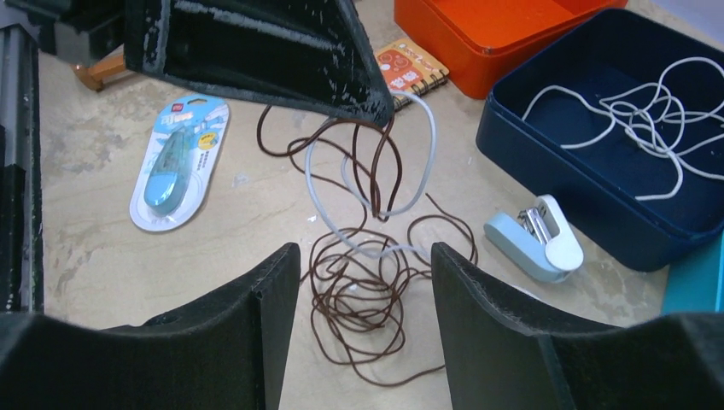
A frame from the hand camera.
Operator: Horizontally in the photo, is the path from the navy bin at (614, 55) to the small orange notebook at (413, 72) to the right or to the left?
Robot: Left
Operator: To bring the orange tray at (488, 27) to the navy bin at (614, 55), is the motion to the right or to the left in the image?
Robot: Right
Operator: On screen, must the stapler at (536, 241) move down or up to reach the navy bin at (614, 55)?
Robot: Up
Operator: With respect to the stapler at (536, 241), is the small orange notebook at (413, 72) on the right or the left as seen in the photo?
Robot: Left
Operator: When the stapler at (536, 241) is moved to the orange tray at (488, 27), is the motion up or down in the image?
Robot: Up
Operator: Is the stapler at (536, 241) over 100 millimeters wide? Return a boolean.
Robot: False
